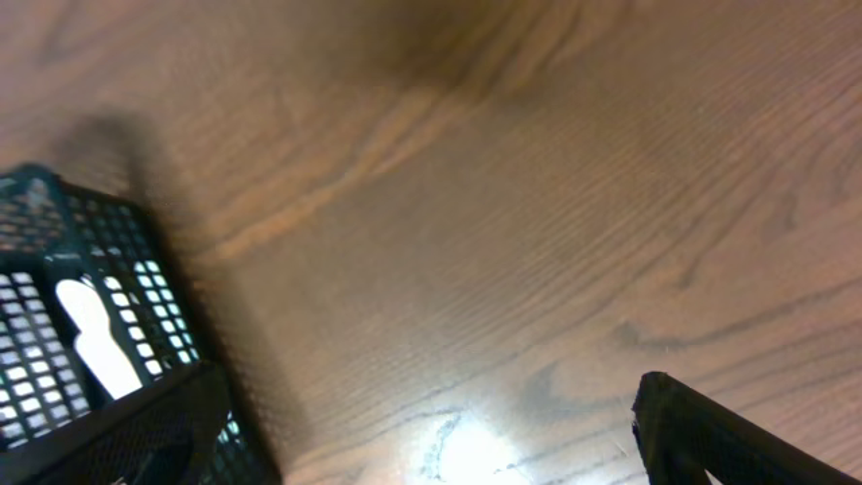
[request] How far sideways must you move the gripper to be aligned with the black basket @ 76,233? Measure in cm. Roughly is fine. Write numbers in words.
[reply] Left twenty-two centimetres.
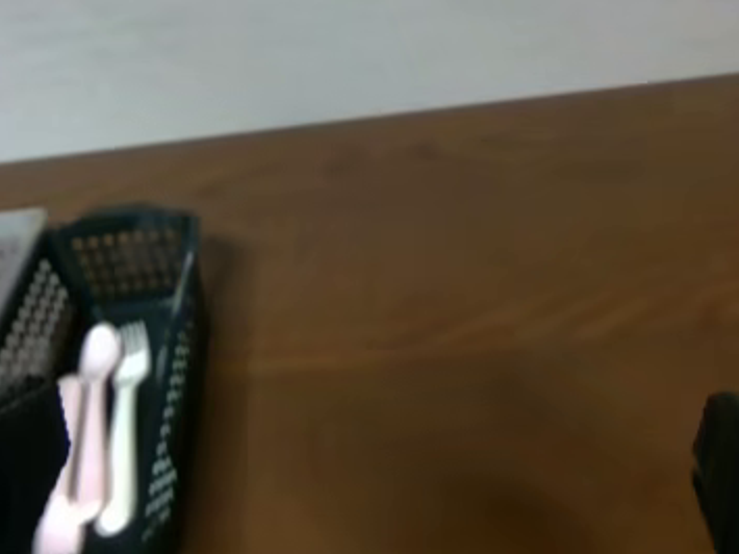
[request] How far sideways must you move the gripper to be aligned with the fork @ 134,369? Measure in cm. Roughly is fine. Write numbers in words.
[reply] Left eighteen centimetres.
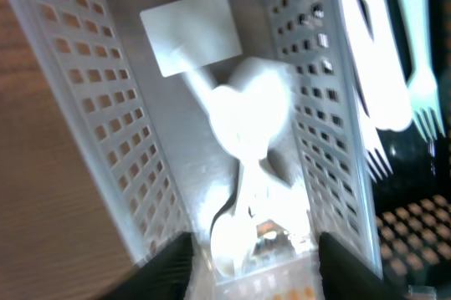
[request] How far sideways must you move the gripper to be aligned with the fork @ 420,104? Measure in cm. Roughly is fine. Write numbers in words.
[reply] Right fourteen centimetres.
